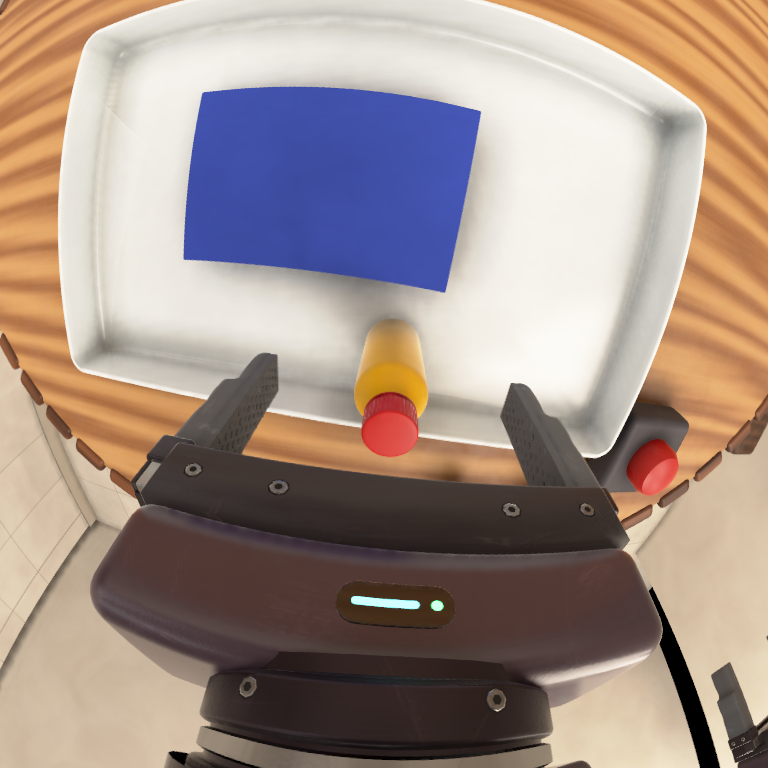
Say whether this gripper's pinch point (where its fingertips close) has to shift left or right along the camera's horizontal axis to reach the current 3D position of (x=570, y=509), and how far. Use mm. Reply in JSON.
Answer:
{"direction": "right", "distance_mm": 39}

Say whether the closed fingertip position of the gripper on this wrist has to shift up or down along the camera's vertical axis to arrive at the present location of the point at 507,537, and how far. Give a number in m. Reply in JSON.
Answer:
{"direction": "down", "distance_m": 0.030}

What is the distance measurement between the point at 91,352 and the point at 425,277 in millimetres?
305

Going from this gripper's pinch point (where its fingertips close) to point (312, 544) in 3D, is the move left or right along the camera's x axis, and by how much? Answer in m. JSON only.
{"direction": "left", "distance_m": 0.017}

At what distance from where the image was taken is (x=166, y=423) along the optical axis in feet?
1.018

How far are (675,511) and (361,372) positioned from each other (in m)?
2.085

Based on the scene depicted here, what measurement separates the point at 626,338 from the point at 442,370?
0.528 ft

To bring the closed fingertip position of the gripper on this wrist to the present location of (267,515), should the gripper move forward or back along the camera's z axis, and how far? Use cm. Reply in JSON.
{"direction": "back", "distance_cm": 10.2}

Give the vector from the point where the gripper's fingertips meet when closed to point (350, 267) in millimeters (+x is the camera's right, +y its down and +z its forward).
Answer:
(-25, -73, 42)

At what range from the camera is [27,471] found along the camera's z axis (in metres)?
1.070

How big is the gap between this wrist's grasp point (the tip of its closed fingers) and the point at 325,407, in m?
0.099

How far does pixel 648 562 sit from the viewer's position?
1433 millimetres

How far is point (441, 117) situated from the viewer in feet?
0.531

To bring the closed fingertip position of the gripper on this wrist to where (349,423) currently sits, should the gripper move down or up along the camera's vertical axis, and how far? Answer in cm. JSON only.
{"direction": "down", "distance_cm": 2.6}

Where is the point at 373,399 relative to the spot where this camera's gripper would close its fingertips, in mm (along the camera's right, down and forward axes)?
(-9, 6, 1)

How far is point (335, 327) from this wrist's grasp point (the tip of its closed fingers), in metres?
0.111

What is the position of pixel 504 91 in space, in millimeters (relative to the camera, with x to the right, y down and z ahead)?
(84, -203, 172)

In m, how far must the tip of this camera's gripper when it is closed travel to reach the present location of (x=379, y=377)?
0.013

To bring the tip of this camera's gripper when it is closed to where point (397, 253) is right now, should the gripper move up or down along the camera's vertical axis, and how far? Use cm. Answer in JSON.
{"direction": "up", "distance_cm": 8.0}

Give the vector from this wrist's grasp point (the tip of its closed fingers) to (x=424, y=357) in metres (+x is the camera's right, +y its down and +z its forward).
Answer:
(0.027, -0.021, 0.102)
